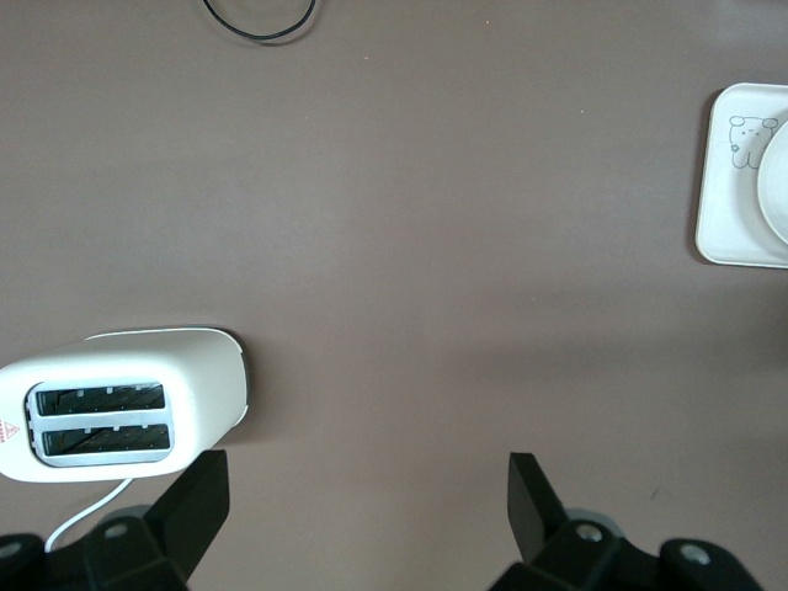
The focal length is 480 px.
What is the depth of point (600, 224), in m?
0.607
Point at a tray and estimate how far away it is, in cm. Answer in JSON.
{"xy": [734, 234], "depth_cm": 60.0}
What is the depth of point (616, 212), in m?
0.606
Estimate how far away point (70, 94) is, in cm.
59.6
